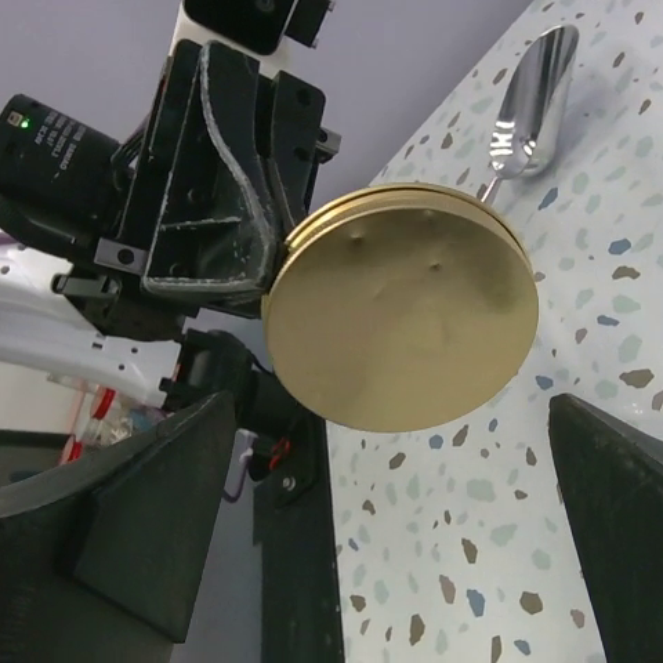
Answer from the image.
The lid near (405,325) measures 7.9 centimeters across.
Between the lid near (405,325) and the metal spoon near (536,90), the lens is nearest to the lid.
